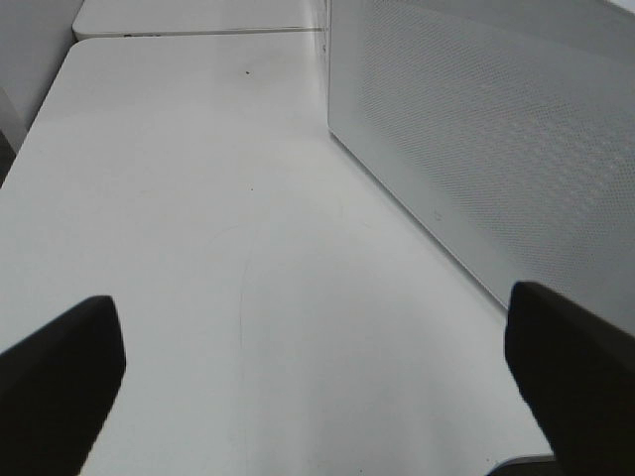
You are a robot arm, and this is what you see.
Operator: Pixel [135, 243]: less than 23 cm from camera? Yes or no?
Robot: No
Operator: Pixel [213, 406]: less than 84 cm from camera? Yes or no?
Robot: Yes
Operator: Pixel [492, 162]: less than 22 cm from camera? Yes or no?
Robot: No
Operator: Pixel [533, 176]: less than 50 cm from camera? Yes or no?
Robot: Yes
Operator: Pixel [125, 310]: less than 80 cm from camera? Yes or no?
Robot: Yes
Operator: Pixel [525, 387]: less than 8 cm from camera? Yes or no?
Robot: No
